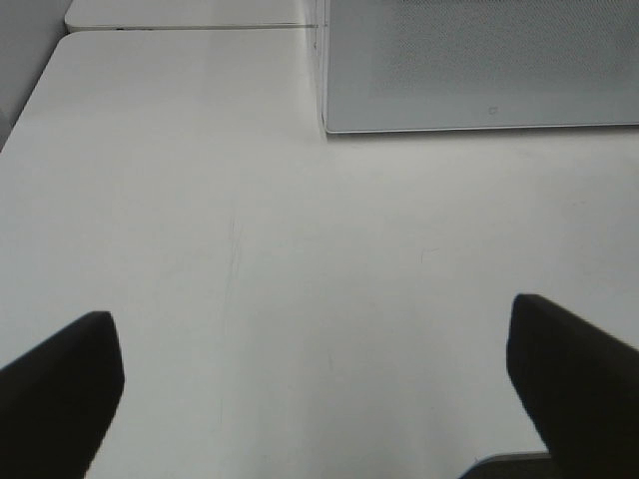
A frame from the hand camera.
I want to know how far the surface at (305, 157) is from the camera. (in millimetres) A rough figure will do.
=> 516
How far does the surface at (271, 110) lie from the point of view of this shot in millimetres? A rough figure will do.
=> 568
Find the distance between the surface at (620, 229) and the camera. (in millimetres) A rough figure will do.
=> 449
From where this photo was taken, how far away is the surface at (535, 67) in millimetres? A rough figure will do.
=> 472
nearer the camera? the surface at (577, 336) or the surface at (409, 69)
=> surface at (577, 336)
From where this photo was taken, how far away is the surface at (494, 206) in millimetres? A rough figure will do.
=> 469
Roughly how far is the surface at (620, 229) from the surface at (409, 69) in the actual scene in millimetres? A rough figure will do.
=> 240
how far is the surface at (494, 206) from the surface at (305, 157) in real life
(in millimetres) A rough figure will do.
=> 194
